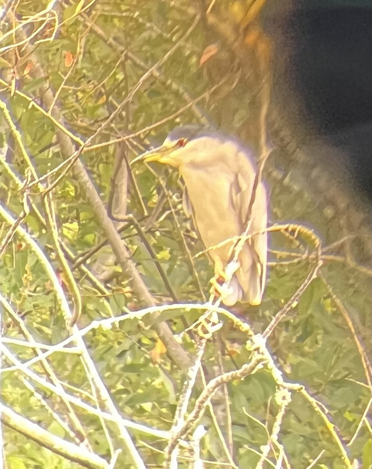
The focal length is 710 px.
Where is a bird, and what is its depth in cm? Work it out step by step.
Location: (221, 205)
Edge pixels: (190, 125), (260, 302)
Size in the image = √((260 − 190)² + (302 − 125)²) = 190 px
Actual size ≈ 36.0 cm
Distance = focal length × actual size / size in the image = 710 × 36.0 / 190 = 134.5 cm
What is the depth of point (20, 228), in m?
1.334
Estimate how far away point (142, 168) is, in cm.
132.6
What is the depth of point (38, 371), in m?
1.319
